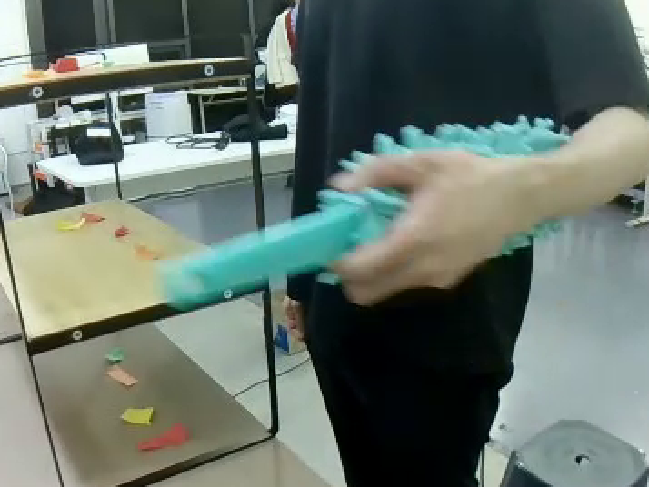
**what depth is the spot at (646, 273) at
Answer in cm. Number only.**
318.5

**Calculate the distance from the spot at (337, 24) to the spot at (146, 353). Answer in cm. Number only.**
45.8

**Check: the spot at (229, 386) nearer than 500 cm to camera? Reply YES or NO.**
YES

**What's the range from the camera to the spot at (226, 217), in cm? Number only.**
380.7

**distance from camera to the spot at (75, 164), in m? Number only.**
2.138

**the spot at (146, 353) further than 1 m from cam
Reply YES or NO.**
NO

